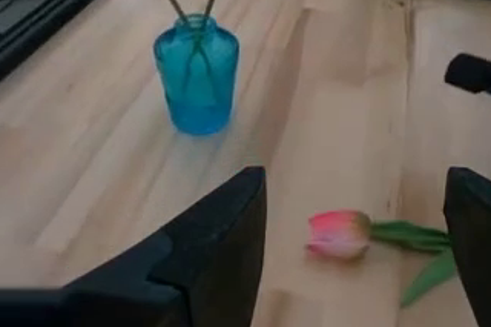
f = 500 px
Gripper's leading side when heading for the leaf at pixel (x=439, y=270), camera view: right or left?
1: left 2: right

2

In a mirrored copy of the camera image, which side of the leaf would the bloom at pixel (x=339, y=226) appear on: left or right?
1: left 2: right

2

